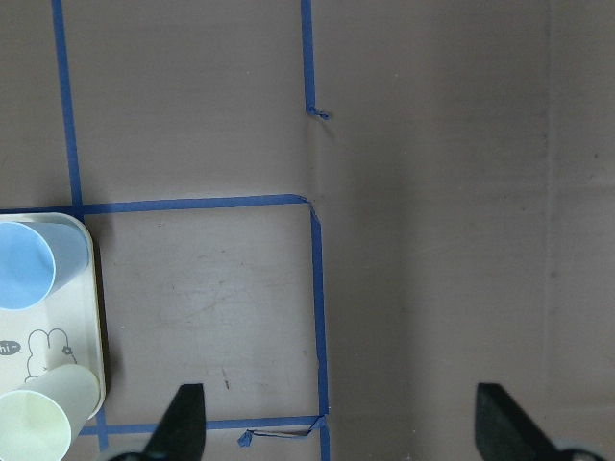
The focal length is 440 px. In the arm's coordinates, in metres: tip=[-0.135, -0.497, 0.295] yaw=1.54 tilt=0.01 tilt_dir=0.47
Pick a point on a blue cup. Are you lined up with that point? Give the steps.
Blue cup: pixel (29, 270)
Where the gripper would land: (321, 254)
Gap right in the image: about -0.292 m
Gap up in the image: about -0.010 m
Image right, in the arm's axes = (cos(yaw), sin(yaw)) = (cos(1.54), sin(1.54)) = (0.031, 1.000)
Image up, in the arm's axes = (-sin(yaw), cos(yaw)) = (-1.000, 0.031)
Move = gap right * image right + gap up * image up = -0.292 * (0.031, 1.000) + (-0.010) * (-1.000, 0.031) = (0.001, -0.292) m
Goal = tip + move = (-0.135, -0.497) + (0.001, -0.292) = (-0.134, -0.789) m
Distance to move = sqrt(0.001^2 + (-0.292)^2) = 0.292 m
Lined up (within 0.02 m)? 0.292 >= 0.02, so no
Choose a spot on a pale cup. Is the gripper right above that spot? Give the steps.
Pale cup: pixel (43, 426)
Where the gripper would land: (321, 254)
Gap right in the image: about -0.279 m
Gap up in the image: about -0.166 m
Image right, in the arm's axes = (cos(yaw), sin(yaw)) = (cos(1.54), sin(1.54)) = (0.031, 1.000)
Image up, in the arm's axes = (-sin(yaw), cos(yaw)) = (-1.000, 0.031)
Move = gap right * image right + gap up * image up = -0.279 * (0.031, 1.000) + (-0.166) * (-1.000, 0.031) = (0.157, -0.284) m
Goal = tip + move = (-0.135, -0.497) + (0.157, -0.284) = (0.022, -0.781) m
Distance to move = sqrt(0.157^2 + (-0.284)^2) = 0.325 m
Lined up (within 0.02 m)? 0.325 >= 0.02, so no
